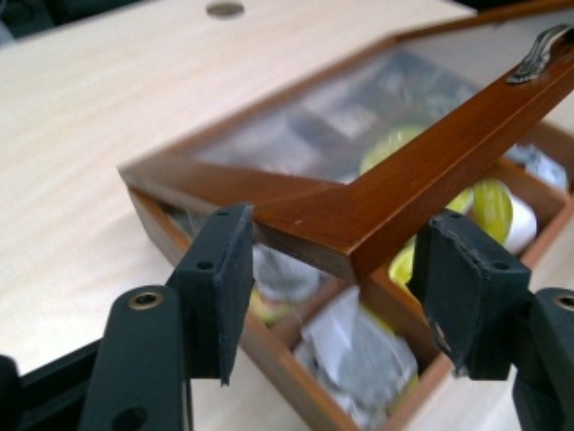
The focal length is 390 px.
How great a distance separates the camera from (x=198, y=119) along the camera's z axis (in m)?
0.36

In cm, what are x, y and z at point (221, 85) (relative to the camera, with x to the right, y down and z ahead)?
(-6.5, -13.0, 39.2)

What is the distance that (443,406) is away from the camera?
0.20m

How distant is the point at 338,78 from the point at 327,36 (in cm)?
17.8

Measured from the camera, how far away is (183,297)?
2.93 inches

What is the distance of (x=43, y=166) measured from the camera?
318 millimetres

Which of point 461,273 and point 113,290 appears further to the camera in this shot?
point 113,290

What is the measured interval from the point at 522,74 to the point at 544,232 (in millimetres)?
105

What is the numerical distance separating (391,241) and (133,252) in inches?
8.59

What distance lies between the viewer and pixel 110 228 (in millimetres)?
278

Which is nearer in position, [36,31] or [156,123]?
[156,123]

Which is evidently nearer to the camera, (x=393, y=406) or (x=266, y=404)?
(x=393, y=406)

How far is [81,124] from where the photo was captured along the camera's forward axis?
1.156 ft

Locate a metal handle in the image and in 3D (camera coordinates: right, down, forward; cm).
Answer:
(546, 49), at (11.1, -7.1, 16.1)

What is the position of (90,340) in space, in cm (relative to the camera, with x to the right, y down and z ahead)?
(-11.3, 7.2, 22.8)

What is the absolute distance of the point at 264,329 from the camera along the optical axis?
17.8cm

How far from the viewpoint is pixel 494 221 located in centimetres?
22.2

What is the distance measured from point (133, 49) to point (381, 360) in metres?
0.42
